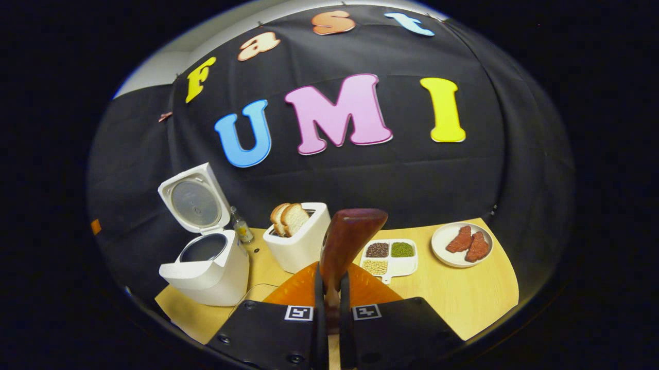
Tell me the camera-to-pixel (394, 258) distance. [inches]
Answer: 15.5
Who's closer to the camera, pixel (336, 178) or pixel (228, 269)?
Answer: pixel (228, 269)
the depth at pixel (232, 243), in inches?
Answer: 15.4
